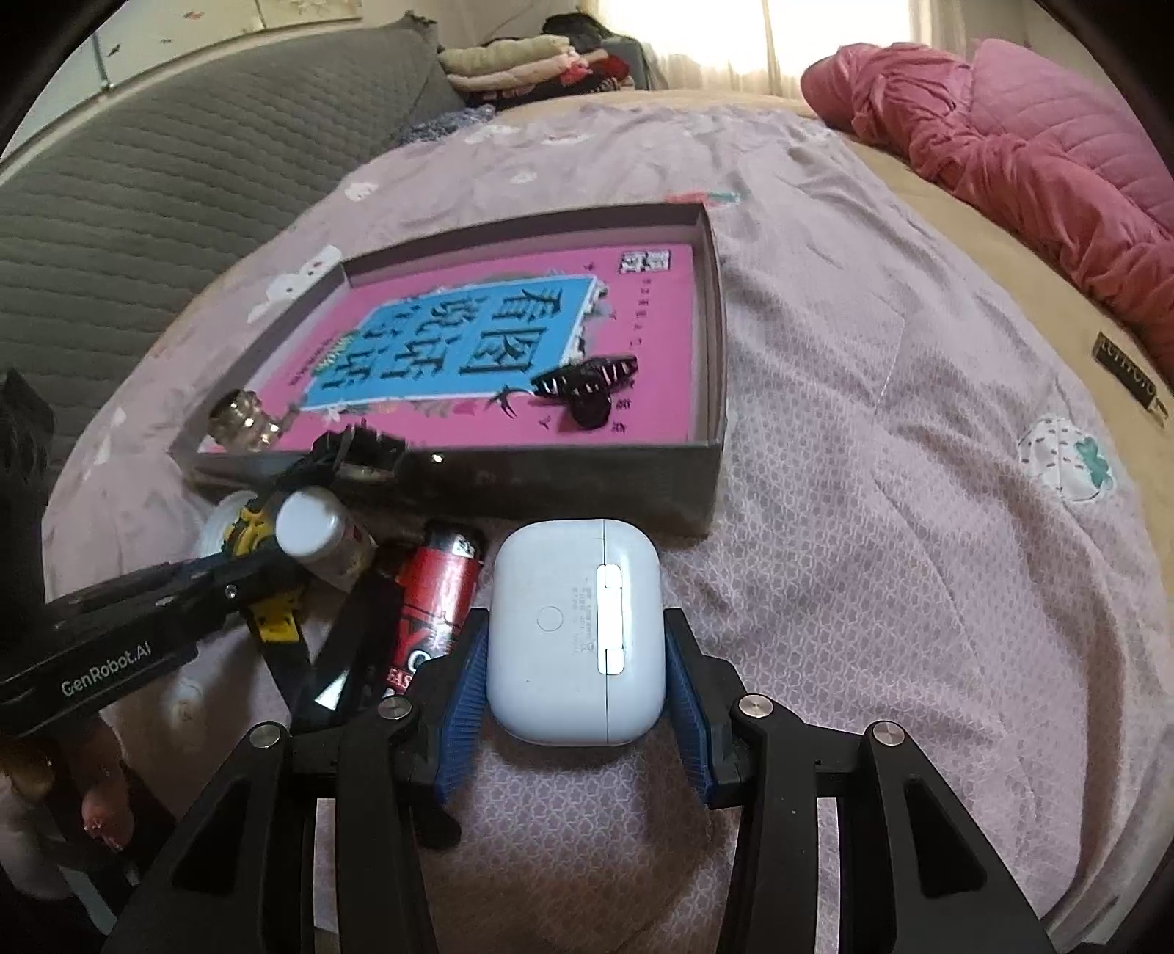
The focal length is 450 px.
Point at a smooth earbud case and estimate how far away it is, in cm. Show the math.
Location: (575, 632)
Edges: (489, 632), (665, 632)
Apparent span = 665 - 489 = 176 px
True span ~ 4.2 cm
Distance = focal length * true span / apparent span = 450 * 4.2 / 176 = 10.7 cm
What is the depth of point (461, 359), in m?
0.218
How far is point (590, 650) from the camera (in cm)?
9.9
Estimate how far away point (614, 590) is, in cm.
10.7
